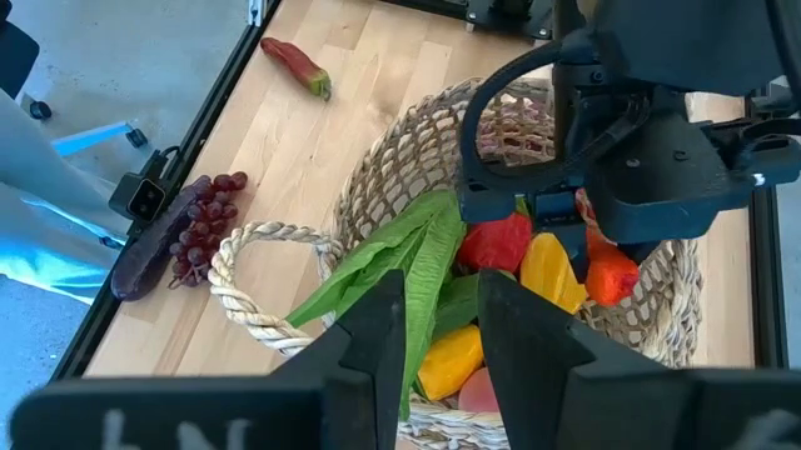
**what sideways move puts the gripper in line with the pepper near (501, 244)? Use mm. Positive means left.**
-89

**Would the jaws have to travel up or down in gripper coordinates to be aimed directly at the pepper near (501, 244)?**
down

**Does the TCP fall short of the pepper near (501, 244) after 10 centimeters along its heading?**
Yes.

